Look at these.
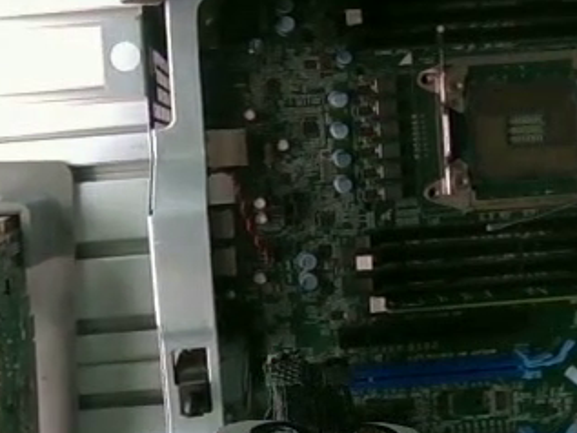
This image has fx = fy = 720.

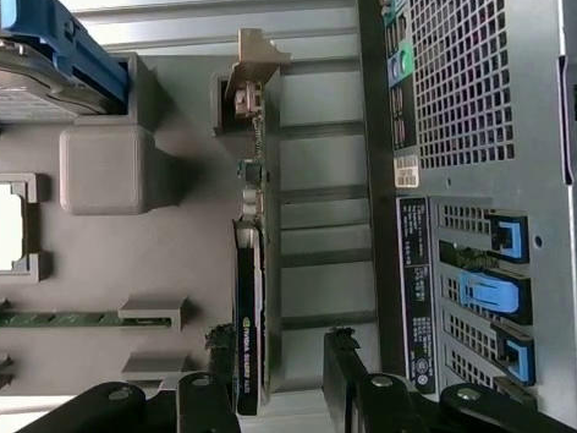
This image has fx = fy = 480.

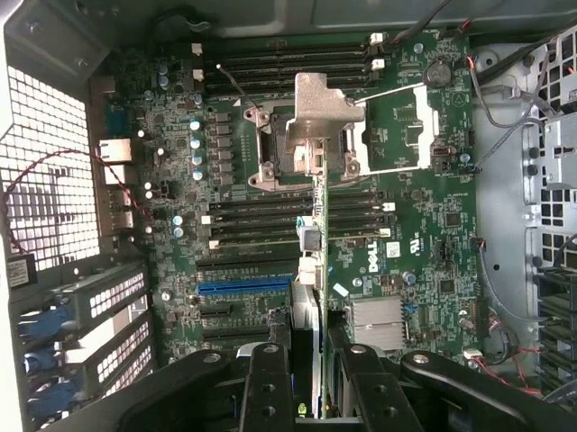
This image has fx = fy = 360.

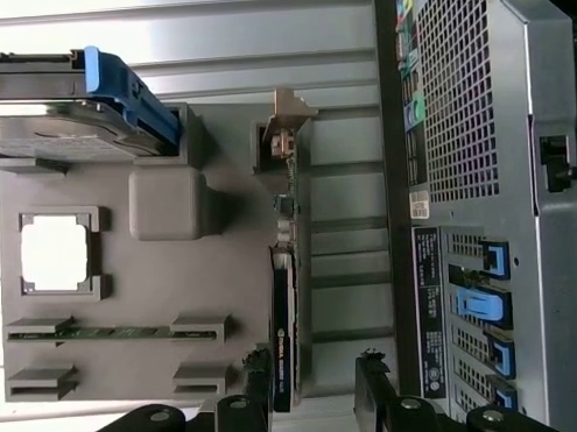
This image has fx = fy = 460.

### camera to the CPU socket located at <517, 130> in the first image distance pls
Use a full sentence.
The CPU socket located at <517, 130> in the first image lies at roughly 352 mm from the camera.

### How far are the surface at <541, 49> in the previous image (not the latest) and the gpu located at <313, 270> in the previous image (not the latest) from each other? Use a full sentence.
The estimated distance from the gpu located at <313, 270> in the previous image (not the latest) to the surface at <541, 49> in the previous image (not the latest) is 307 mm.

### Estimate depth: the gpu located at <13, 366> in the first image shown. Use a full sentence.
Measured from the camera, the gpu located at <13, 366> in the first image shown is 315 mm away.

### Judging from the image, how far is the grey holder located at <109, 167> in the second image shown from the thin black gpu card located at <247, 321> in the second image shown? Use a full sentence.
The 3D distance between the grey holder located at <109, 167> in the second image shown and the thin black gpu card located at <247, 321> in the second image shown comes to 104 mm.

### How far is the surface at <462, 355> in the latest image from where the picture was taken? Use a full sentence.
The surface at <462, 355> in the latest image lies at roughly 288 mm from the camera.

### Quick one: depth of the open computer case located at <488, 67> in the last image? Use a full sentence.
The distance from the camera to the open computer case located at <488, 67> in the last image is 190 mm.

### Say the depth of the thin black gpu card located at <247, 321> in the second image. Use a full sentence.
The estimated depth of the thin black gpu card located at <247, 321> in the second image from the camera is 222 mm.

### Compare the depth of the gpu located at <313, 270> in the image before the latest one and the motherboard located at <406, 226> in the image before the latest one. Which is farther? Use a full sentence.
Of the gpu located at <313, 270> in the image before the latest one and the motherboard located at <406, 226> in the image before the latest one, the one with the larger depth is the motherboard.

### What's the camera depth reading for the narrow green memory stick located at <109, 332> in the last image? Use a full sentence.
From where the picture was taken, the narrow green memory stick located at <109, 332> in the last image is about 307 mm away.

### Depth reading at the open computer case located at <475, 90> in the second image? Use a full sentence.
In camera coordinates, the open computer case located at <475, 90> in the second image has a depth of 187 mm.

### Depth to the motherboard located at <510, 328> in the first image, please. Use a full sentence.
Relative to the camera, the motherboard located at <510, 328> in the first image sits at a depth of 363 mm.

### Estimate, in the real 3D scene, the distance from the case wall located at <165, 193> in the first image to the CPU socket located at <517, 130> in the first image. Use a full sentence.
Measured in 3D, the distance from the case wall located at <165, 193> in the first image to the CPU socket located at <517, 130> in the first image is 211 mm.

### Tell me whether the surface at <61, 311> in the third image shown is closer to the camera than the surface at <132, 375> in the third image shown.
yes

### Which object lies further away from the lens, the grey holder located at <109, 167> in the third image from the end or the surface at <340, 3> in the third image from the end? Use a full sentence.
Of the grey holder located at <109, 167> in the third image from the end and the surface at <340, 3> in the third image from the end, the more remote from the camera is the surface at <340, 3> in the third image from the end.

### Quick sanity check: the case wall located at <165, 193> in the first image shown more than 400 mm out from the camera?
no

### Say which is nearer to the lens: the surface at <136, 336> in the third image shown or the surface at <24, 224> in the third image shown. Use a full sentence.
The surface at <136, 336> in the third image shown and the surface at <24, 224> in the third image shown differ in depth, and the closer of them is the surface at <24, 224> in the third image shown.

